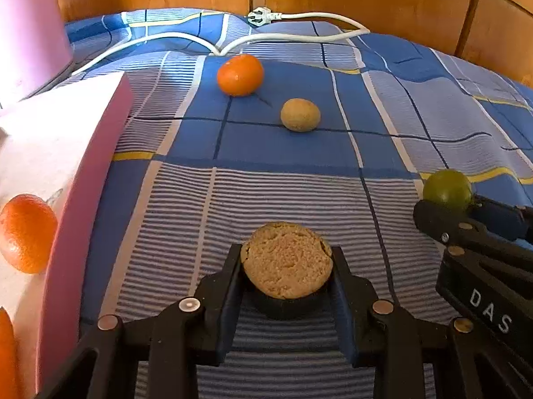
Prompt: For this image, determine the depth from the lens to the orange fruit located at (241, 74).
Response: Roughly 21 cm.

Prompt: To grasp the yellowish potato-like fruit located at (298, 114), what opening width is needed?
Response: Around 3 cm across.

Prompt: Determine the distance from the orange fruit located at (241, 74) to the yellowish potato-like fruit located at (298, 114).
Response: Somewhere around 6 cm.

